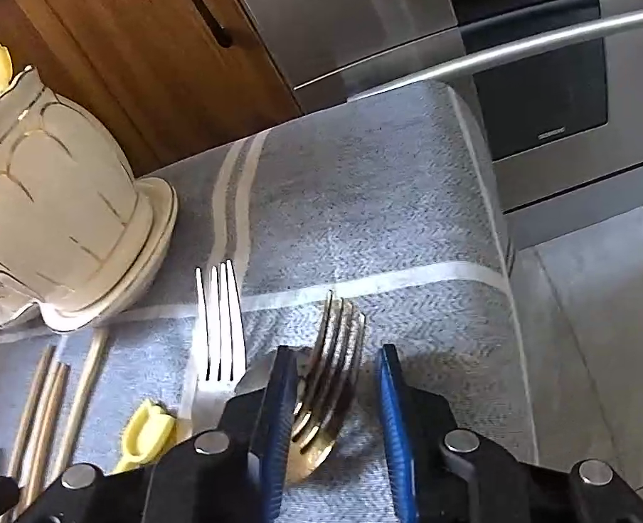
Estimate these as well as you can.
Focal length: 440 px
Q: What's the depth of the surface at (378, 198) in this frame?
A: Around 17.7 cm
Q: Quick one: depth of the surface at (471, 314)?
A: Around 13.0 cm
Q: please estimate depth for the surface at (213, 106)
A: Around 47.7 cm
Q: depth of the surface at (577, 8)
A: Around 38.8 cm
